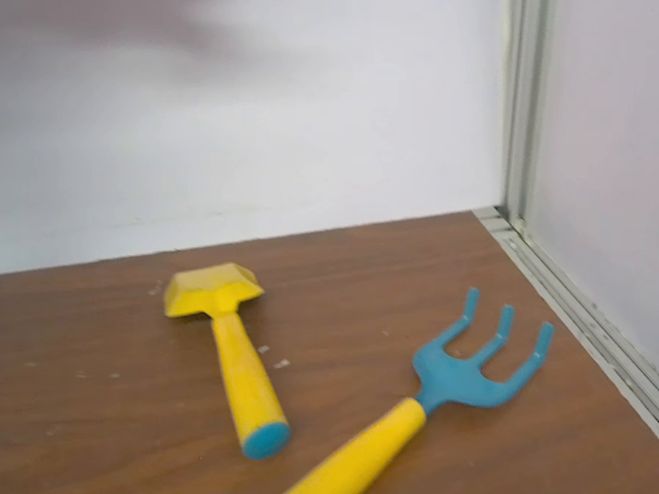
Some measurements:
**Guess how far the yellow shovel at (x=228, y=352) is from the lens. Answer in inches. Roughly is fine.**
14 in

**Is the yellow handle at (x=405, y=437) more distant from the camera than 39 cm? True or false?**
false

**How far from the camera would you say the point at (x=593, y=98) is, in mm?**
383 mm

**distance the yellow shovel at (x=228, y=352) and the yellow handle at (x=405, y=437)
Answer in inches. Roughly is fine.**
5 in

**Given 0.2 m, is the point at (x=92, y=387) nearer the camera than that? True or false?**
false

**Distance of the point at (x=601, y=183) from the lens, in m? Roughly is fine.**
0.39 m

